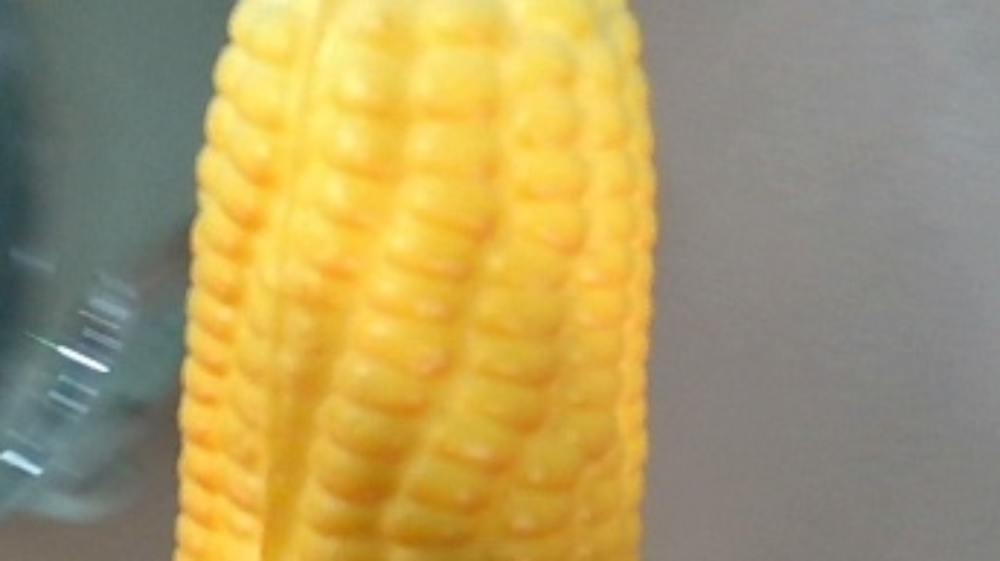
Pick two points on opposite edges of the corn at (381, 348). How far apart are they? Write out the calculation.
Actual size ≈ 4.0 cm
Edge pixels: (187, 340), (646, 360)
Apparent size = sqrt((646 - 187)^2 + (360 - 340)^2) = 459 px
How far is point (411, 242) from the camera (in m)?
0.086
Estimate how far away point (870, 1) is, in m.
0.288
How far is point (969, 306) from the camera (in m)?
0.312
